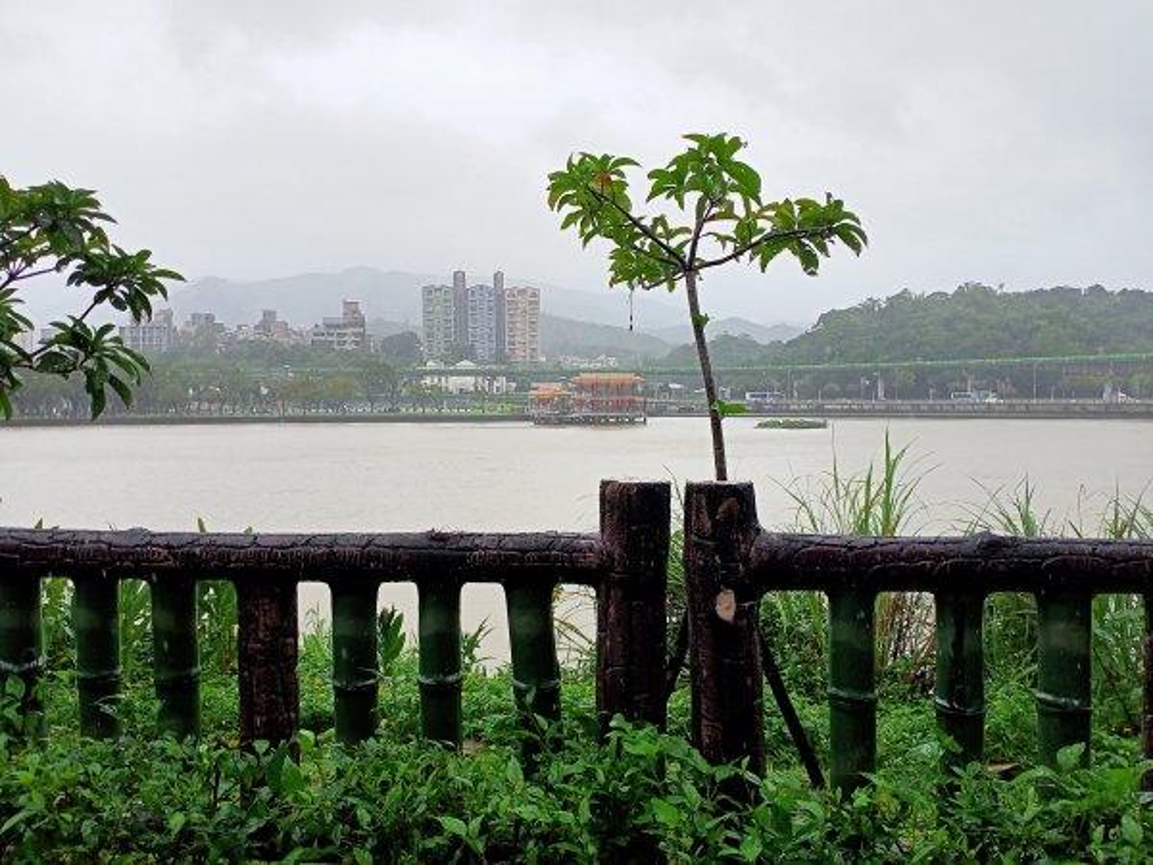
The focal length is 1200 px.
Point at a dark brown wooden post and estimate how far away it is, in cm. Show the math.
Position in the image: (723, 621)
Endpoints: (715, 483), (731, 760)
Apparent span = √((731 - 715)² + (760 - 483)²) = 277 px
Real span ≈ 98.7 cm
Depth = focal length · real span / apparent span = 1200 · 98.7 / 277 = 427.6 cm
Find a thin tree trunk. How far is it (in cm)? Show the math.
Position in the image: (706, 375)
Endpoints: (688, 271), (725, 479)
Apparent span = √((725 - 688)² + (479 - 271)²) = 211 px
Real span ≈ 86.8 cm
Depth = focal length · real span / apparent span = 1200 · 86.8 / 211 = 493.6 cm
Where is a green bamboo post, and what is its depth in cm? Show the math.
Position in the image: (852, 685)
Endpoints: (850, 790), (852, 587)
Apparent span = √((852 - 850)² + (790 - 587)²) = 203 px
Real span ≈ 73.6 cm
Depth = focal length · real span / apparent span = 1200 · 73.6 / 203 = 435.1 cm
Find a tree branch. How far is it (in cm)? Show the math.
Position in the image: (765, 241)
Endpoints: (696, 266), (831, 225)
Apparent span = √((831 - 696)² + (266 - 225)²) = 141 px
Real span ≈ 56.2 cm
Depth = focal length · real span / apparent span = 1200 · 56.2 / 141 = 478.3 cm
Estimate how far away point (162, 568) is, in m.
4.475
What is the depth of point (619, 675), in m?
4.352
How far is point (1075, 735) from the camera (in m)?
4.160
